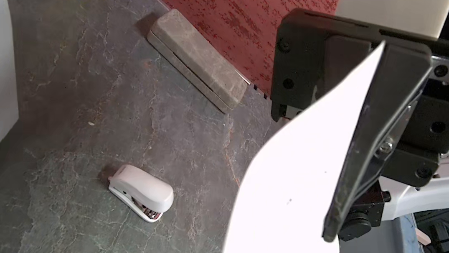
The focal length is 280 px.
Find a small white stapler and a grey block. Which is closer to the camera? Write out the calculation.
Small white stapler: at (148, 195), depth ≈ 27.4 cm
Grey block: at (173, 37), depth ≈ 40.7 cm
Compare the depths: 27.4 < 40.7
Answer: small white stapler
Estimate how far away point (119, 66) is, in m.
0.361
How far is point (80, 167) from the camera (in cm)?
27.5
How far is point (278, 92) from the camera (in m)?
0.163
